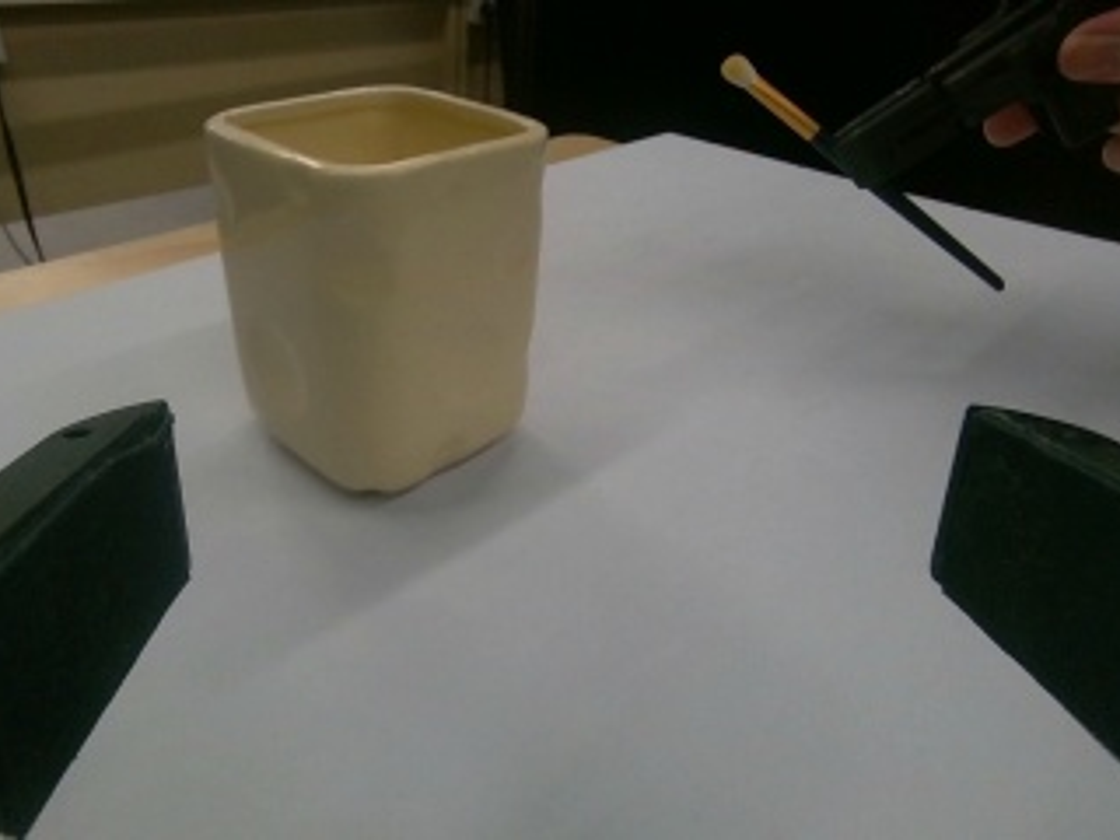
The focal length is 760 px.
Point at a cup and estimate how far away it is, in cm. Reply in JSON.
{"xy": [376, 278], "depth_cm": 20.3}
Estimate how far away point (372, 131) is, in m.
0.268
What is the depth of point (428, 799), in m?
0.173
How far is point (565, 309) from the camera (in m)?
0.379
